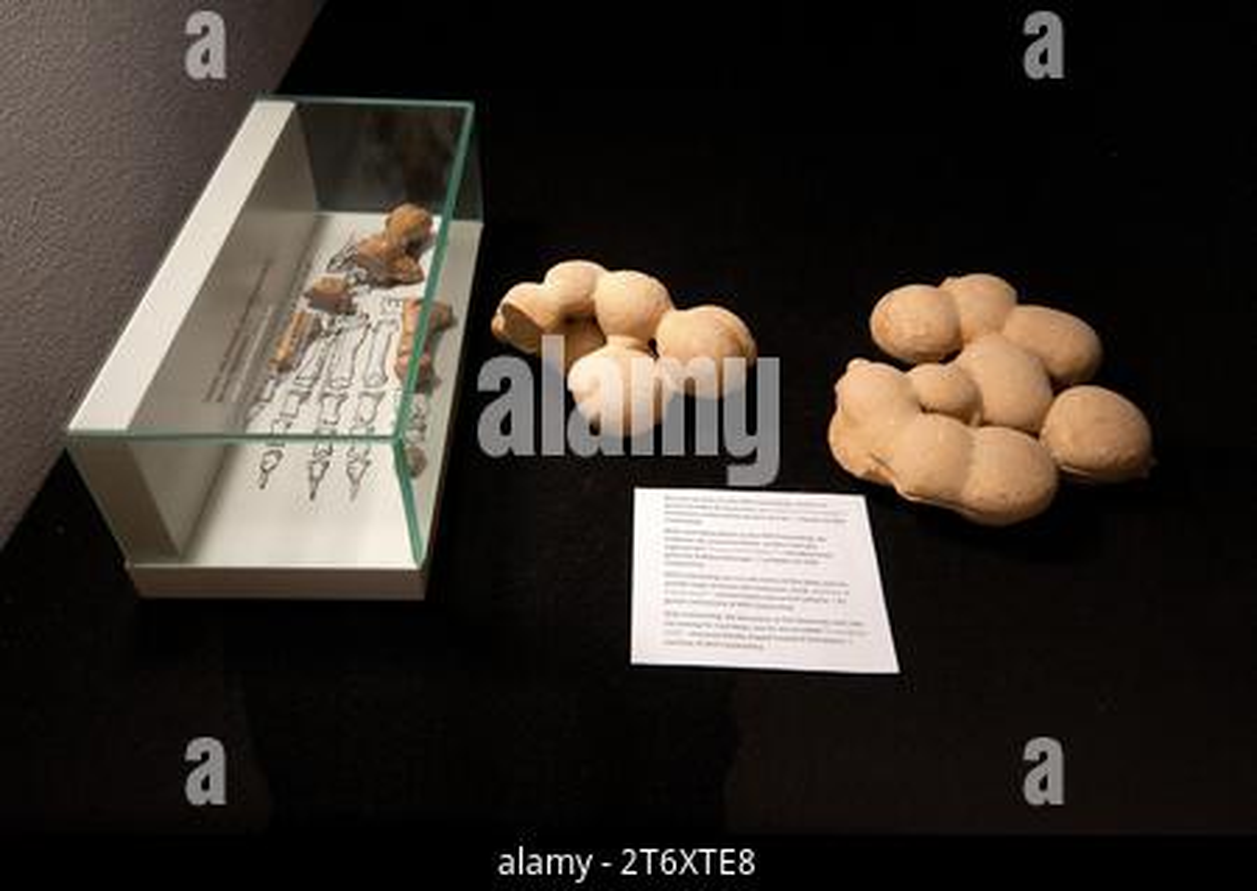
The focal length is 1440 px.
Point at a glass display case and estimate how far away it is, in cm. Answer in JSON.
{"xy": [297, 361], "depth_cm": 93.8}
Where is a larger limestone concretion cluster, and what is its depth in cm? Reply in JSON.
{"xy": [984, 403], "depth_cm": 91.1}
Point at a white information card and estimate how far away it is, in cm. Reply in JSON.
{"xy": [758, 582], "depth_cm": 85.8}
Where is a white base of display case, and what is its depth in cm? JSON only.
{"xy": [333, 518], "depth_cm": 85.3}
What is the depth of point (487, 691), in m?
0.819
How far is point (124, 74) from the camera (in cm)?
100.4
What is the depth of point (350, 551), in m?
0.842
